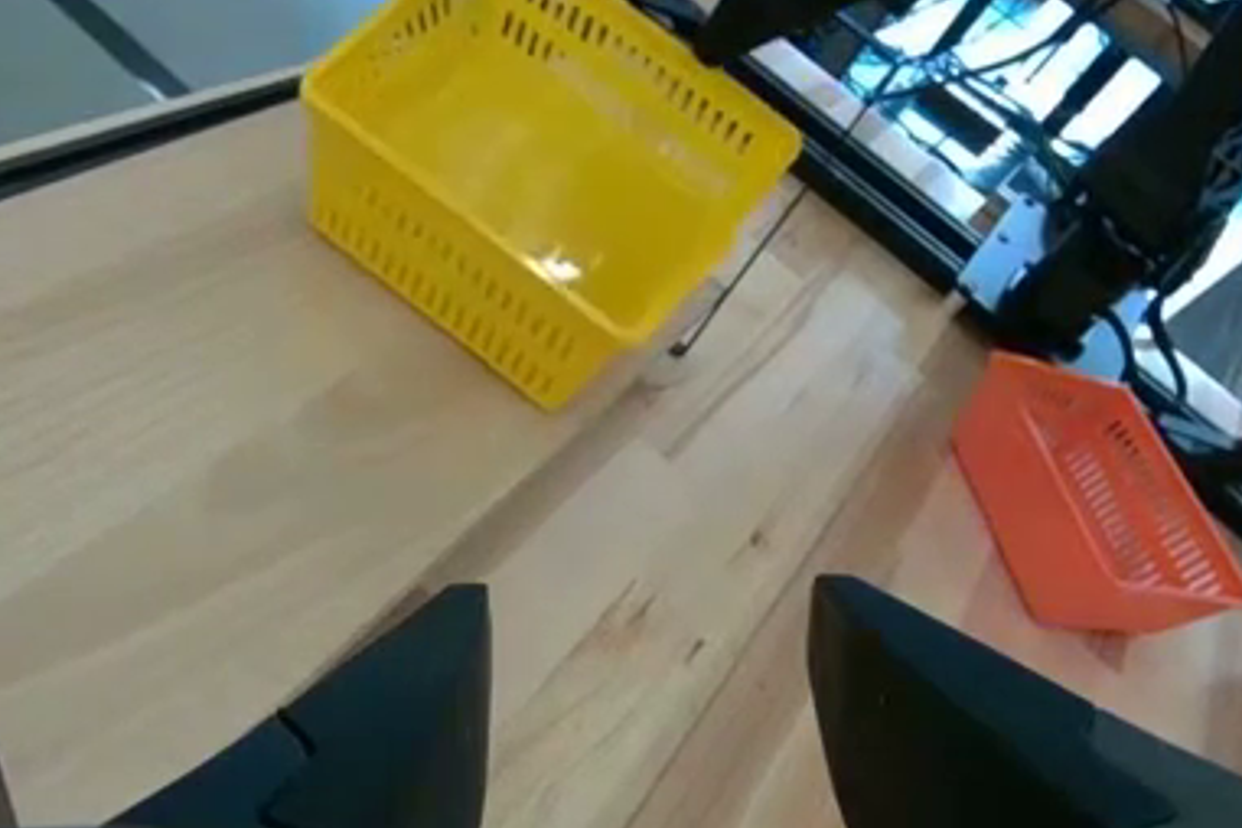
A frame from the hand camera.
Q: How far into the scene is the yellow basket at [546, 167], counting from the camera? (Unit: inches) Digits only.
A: 19.8
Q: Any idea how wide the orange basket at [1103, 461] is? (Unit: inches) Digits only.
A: 6.3
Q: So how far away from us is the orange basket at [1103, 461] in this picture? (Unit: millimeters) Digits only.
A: 619
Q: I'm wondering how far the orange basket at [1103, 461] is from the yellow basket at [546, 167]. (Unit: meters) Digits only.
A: 0.375
